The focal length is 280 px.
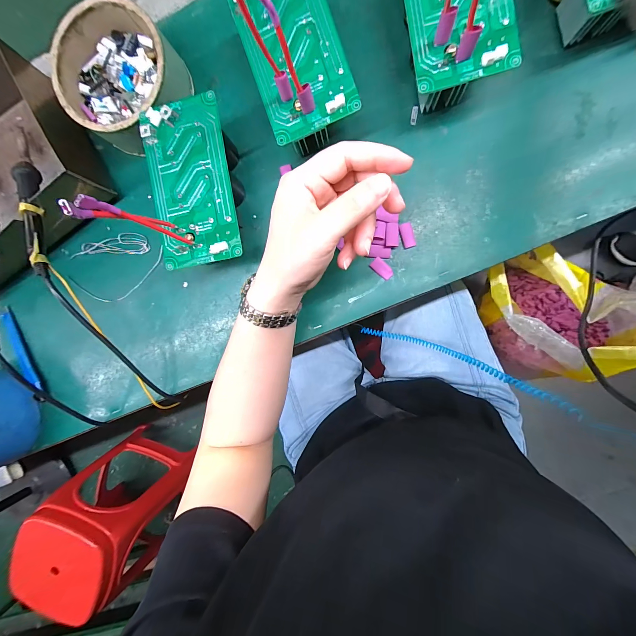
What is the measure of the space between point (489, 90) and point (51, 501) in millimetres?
1351

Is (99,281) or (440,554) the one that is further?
(99,281)

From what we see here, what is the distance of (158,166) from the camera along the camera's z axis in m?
0.28

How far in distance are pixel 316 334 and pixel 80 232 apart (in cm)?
31.0

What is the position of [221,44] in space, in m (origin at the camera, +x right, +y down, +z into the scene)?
(-0.105, -0.298, 0.310)

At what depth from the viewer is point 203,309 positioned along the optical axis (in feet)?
1.10

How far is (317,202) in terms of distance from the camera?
0.653 feet

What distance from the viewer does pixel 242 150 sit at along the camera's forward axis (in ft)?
1.04

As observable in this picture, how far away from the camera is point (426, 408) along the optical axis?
15.16 inches

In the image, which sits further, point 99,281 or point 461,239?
point 99,281

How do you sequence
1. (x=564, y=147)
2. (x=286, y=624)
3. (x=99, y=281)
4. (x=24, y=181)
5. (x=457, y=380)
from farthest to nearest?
(x=457, y=380) > (x=99, y=281) > (x=24, y=181) > (x=564, y=147) > (x=286, y=624)

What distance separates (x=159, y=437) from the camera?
47.84 inches

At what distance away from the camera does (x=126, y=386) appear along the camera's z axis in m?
0.36

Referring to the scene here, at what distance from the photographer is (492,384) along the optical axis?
447 mm

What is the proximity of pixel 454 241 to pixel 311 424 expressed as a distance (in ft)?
1.22

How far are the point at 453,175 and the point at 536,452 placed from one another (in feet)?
3.80

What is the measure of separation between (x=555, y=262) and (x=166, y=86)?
0.60m

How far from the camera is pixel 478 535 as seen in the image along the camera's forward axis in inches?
7.02

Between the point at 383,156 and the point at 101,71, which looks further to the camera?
the point at 101,71

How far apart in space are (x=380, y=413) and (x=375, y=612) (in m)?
0.25

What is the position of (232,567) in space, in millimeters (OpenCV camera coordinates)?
(-59, 171, 195)

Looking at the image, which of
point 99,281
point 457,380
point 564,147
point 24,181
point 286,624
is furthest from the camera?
point 457,380

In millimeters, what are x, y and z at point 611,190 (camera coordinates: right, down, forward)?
(274, -119, 266)
